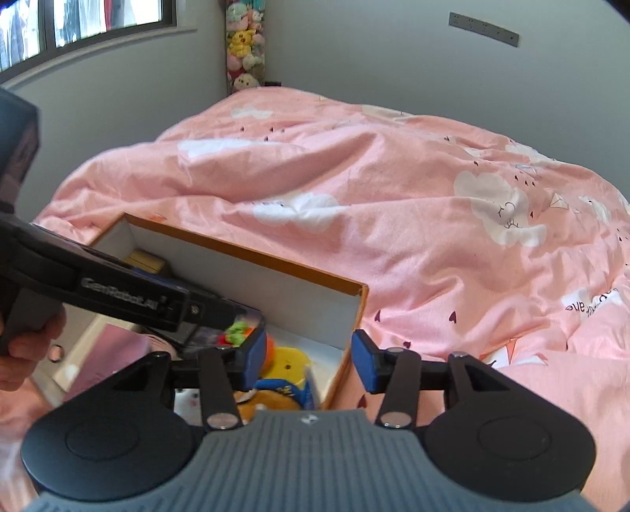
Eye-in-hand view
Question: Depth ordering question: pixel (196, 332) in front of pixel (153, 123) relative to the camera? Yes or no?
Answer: Yes

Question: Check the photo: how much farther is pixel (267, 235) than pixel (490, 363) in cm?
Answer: 13.6

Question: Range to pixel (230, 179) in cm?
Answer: 44.9

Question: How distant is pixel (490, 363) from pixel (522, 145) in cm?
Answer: 90.2

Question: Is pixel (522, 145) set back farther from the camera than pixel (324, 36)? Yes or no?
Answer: No

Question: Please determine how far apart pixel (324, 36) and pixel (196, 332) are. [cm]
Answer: 190.2

